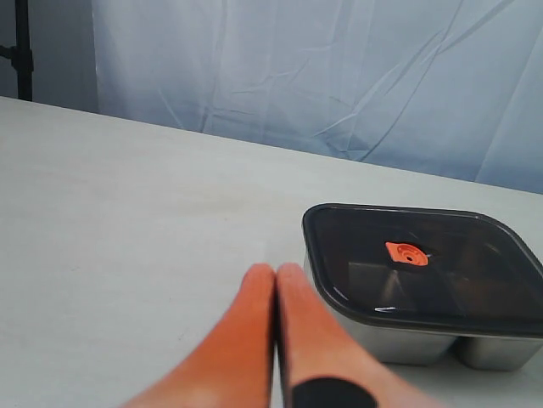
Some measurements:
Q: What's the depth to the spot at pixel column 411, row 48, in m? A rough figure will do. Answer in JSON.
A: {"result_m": 0.68}
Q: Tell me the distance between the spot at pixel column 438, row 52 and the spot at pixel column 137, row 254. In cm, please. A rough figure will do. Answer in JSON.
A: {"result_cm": 56}
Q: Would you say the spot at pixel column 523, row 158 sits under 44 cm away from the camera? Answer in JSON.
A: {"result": false}
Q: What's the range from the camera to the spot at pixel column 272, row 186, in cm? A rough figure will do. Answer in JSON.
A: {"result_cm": 58}
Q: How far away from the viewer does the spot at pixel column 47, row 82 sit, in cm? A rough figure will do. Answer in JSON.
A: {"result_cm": 75}
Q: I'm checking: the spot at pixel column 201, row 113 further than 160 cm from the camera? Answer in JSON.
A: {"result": false}
